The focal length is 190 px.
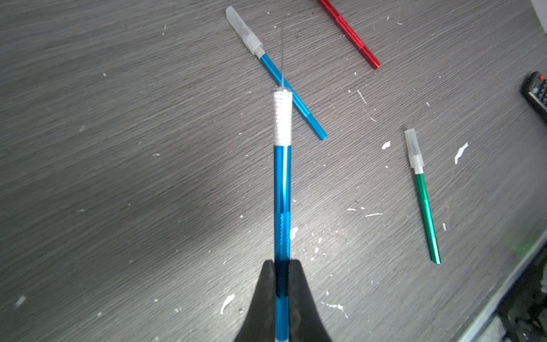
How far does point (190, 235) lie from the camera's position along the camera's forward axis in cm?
15.3

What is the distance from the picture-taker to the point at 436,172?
0.225 m

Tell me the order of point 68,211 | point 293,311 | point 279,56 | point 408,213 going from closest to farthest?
1. point 293,311
2. point 68,211
3. point 279,56
4. point 408,213

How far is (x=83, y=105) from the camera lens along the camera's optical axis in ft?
0.466

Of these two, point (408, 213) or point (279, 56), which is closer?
point (279, 56)

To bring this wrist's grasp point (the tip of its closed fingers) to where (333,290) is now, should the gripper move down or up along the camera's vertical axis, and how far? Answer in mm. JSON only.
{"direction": "down", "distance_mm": 60}

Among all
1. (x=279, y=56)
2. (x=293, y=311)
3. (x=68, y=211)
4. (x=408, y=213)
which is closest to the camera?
(x=293, y=311)

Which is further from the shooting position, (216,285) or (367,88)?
(367,88)

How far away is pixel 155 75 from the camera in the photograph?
157mm

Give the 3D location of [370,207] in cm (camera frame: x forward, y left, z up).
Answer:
(19.8, -9.5, -4.1)

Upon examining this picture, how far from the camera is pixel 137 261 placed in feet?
0.466

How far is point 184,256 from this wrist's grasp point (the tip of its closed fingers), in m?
0.094

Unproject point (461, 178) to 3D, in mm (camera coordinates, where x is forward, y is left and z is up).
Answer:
(234, -224, -16)

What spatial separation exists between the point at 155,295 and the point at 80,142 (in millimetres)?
119

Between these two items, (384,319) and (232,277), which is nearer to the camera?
(232,277)

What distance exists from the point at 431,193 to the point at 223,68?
10.07 inches

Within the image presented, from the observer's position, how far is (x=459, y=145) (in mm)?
239

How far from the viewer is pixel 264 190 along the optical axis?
171 mm

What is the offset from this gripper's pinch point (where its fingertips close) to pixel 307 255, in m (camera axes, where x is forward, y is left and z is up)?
(0.081, -0.027, -0.028)

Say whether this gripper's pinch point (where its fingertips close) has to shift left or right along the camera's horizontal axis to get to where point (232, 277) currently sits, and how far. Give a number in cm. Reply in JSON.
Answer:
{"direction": "left", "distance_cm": 3.9}

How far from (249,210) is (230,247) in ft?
0.106

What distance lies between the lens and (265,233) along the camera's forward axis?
0.168 m

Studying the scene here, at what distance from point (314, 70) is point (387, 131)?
0.101 m

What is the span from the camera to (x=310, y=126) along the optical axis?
0.611ft

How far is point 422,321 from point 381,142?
181 millimetres

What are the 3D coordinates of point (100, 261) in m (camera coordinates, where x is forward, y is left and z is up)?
(0.136, 0.127, -0.065)

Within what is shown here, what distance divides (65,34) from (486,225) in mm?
459
